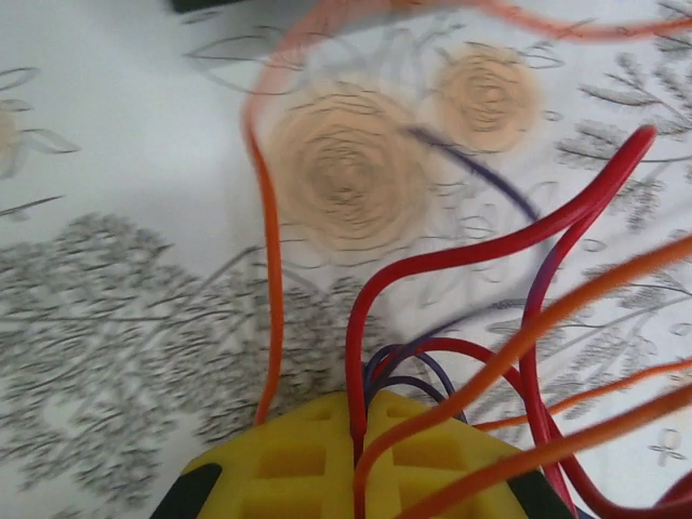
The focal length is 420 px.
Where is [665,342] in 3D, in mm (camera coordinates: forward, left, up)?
(117, -89, -23)

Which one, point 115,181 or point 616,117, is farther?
point 616,117

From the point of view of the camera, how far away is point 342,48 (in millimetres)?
102

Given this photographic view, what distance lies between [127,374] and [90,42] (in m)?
0.072

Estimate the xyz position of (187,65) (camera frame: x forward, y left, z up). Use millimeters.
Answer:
(94, 36, 44)

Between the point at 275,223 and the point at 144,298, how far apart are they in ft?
0.106

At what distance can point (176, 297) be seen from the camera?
90 mm

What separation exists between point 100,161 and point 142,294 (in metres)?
0.030

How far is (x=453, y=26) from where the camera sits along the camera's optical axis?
10.9 cm

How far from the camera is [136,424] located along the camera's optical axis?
87 millimetres

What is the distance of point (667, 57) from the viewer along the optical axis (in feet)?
0.407

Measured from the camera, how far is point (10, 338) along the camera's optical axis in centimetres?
8.3

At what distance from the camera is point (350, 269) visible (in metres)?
0.099

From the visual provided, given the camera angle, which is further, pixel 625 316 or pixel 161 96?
pixel 625 316

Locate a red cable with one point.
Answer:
(476, 254)

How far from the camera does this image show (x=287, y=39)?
99mm

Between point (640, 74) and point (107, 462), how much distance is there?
16.9 centimetres
